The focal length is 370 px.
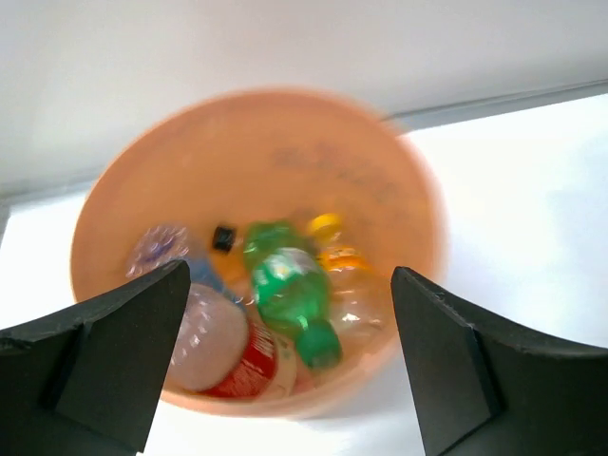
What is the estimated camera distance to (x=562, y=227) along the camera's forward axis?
47.5 cm

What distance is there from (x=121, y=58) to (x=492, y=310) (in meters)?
0.544

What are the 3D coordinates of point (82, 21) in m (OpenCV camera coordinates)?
(-0.252, -0.239, 0.420)

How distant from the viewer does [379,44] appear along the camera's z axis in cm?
50.5

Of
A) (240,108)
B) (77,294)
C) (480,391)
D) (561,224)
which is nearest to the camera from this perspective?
(480,391)

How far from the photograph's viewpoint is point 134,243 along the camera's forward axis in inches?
11.35

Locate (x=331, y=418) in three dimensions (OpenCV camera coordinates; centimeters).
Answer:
(2.8, 19.4, 38.6)

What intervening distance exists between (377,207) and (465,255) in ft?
0.656

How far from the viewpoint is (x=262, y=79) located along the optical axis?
52.0 centimetres

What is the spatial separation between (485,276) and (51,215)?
61.4 cm

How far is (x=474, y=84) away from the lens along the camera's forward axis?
586 millimetres

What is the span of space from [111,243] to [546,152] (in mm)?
576

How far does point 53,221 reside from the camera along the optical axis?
1.794 feet

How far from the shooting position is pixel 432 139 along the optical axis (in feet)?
1.868

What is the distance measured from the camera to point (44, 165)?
0.586 m

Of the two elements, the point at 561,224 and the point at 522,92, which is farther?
the point at 522,92

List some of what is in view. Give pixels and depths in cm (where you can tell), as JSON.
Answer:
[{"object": "red-labelled bottle", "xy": [252, 365], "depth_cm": 23.8}, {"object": "clear bottle", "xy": [204, 336]}, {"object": "green bottle", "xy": [290, 295], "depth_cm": 29.2}]

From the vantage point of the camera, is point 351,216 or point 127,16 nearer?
point 351,216
